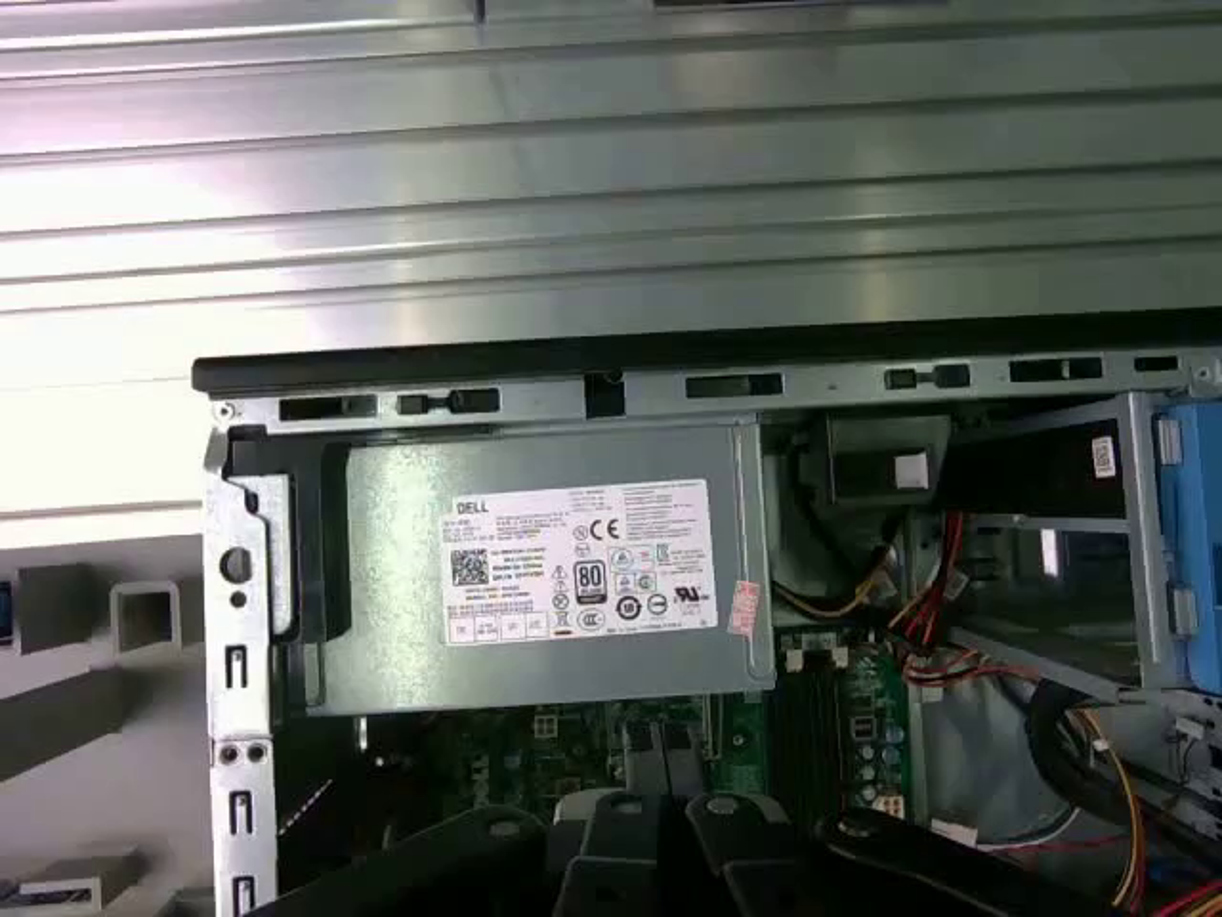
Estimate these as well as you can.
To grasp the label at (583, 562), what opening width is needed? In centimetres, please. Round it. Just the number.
4
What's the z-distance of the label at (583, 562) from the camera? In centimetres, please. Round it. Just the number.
22
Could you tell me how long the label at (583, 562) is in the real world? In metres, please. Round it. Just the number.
0.08
